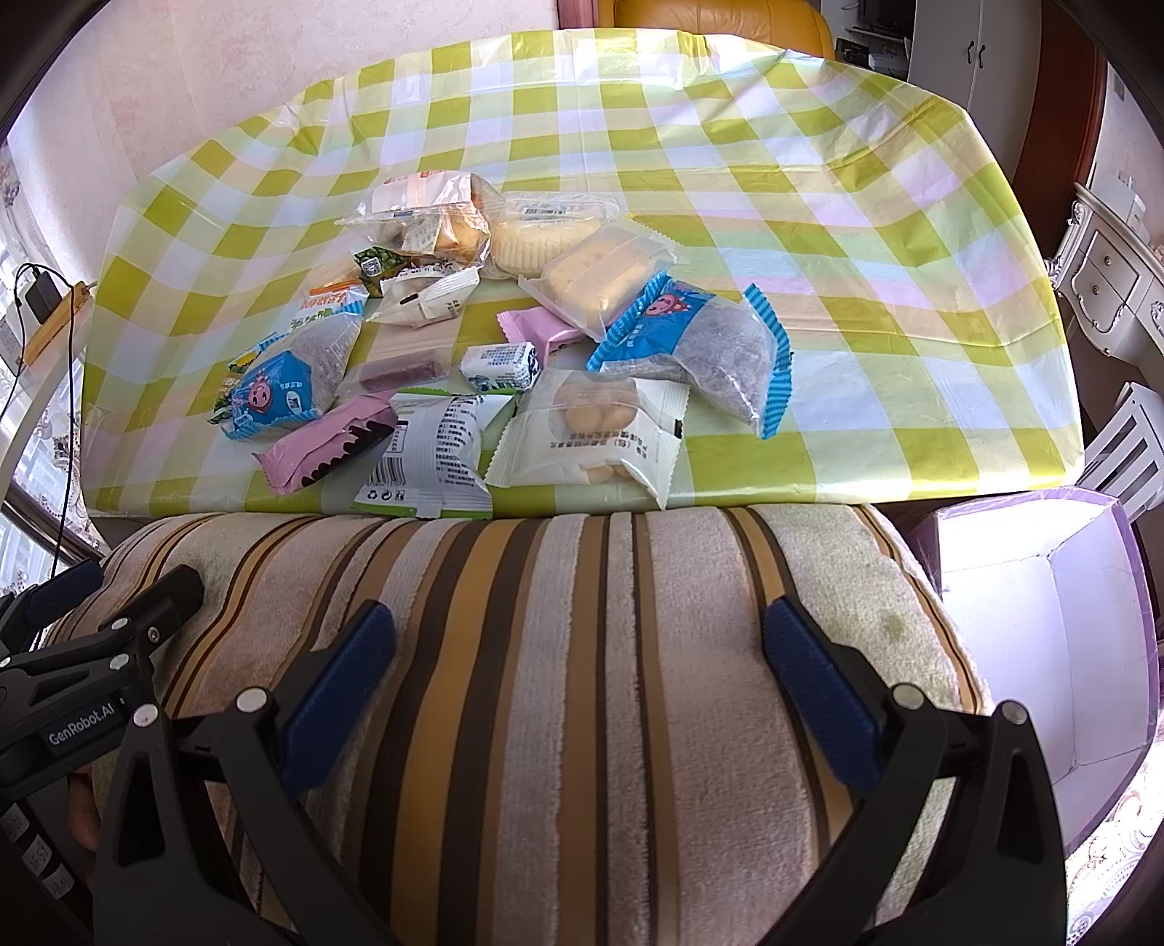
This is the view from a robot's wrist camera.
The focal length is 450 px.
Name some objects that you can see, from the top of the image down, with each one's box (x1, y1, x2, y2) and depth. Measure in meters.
1. packaged yellow bread: [484, 192, 623, 278]; 0.227 m
2. packaged yellow bread: [518, 219, 678, 341]; 0.186 m
3. small white snack packet: [370, 263, 479, 328]; 0.212 m
4. blue snack bag: [587, 273, 792, 440]; 0.168 m
5. pink snack packet: [497, 306, 588, 367]; 0.204 m
6. blue snack bag: [223, 312, 362, 440]; 0.177 m
7. small white snack packet: [461, 342, 541, 393]; 0.196 m
8. small white snack packet: [485, 369, 689, 509]; 0.179 m
9. pink snack packet: [253, 391, 396, 495]; 0.163 m
10. white green snack packet: [353, 394, 513, 519]; 0.167 m
11. striped cushion: [55, 506, 989, 946]; 0.086 m

